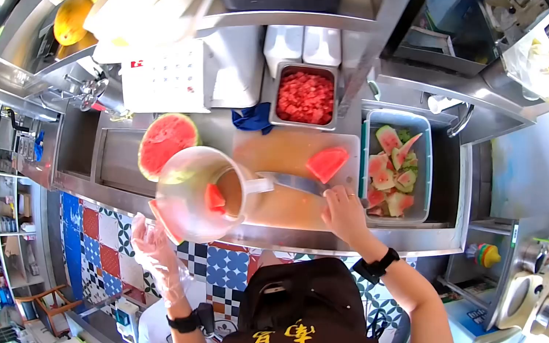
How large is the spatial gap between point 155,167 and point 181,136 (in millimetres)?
115

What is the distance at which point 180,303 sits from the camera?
355 millimetres

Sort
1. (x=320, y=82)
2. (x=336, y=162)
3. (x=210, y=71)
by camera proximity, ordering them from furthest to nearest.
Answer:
(x=336, y=162) > (x=320, y=82) > (x=210, y=71)

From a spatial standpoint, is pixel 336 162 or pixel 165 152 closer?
pixel 165 152

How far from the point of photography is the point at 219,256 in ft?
4.99

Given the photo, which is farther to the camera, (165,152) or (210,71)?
(165,152)

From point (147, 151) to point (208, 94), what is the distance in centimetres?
33.9

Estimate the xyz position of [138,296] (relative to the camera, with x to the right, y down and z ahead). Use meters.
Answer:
(-1.348, 1.272, 1.689)

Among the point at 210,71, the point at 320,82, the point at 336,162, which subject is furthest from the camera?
the point at 336,162

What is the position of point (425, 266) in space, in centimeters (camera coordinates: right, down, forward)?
(112.5, 72.7, 129.7)

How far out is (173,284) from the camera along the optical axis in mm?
362

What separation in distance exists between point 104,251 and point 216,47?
8.082ft

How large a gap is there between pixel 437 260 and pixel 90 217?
317.8 cm

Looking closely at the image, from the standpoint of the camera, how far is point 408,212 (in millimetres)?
732

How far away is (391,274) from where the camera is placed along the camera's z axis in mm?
365

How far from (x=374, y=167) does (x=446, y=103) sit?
0.34 meters

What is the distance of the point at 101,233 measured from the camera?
1.72 m

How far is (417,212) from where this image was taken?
0.68m

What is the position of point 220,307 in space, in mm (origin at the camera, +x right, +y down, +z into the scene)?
(-417, 1073, 1497)

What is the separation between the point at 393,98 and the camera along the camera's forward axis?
2.095 feet

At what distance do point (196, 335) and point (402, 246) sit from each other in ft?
8.50

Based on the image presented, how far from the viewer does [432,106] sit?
1.885ft

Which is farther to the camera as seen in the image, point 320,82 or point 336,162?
point 336,162
